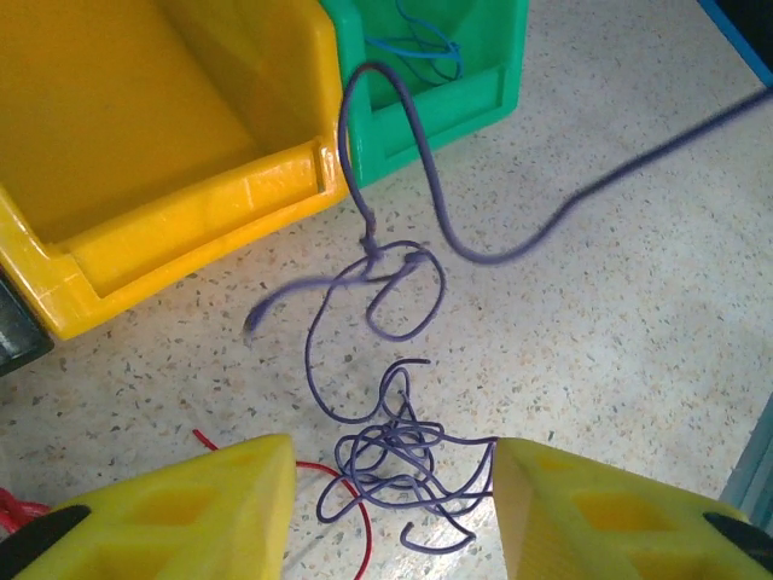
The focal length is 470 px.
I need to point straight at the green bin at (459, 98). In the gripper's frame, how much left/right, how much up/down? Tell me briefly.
Move the gripper 3.1cm right and 5.2cm up.

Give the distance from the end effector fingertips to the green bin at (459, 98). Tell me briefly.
The green bin at (459, 98) sits 18.9cm from the gripper's fingertips.

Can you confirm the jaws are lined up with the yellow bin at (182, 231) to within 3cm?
No.

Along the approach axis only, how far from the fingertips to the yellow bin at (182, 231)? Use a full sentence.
The forward distance from the fingertips along the approach axis to the yellow bin at (182, 231) is 8.0cm.

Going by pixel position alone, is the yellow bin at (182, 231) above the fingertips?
Yes.

